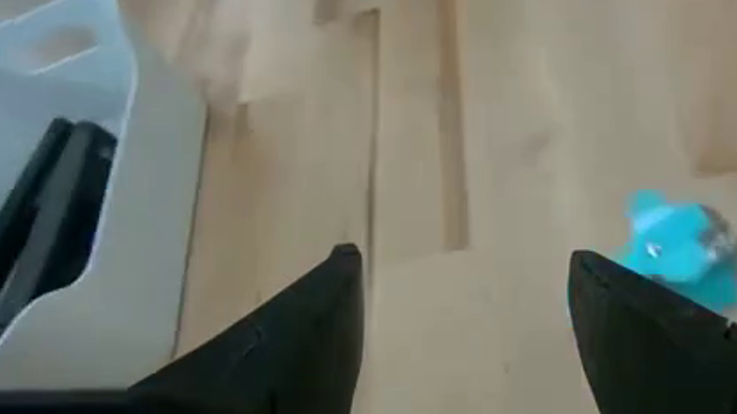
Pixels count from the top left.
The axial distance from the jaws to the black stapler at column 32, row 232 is 18.1 centimeters.
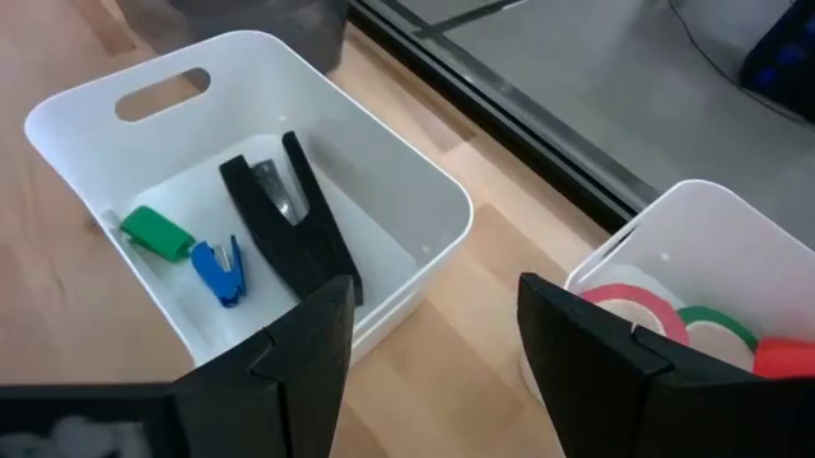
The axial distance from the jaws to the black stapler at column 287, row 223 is 12.7 centimeters.
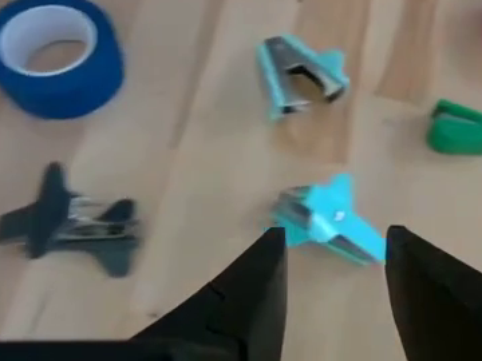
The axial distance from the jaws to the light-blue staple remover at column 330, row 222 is 6.9 centimeters.
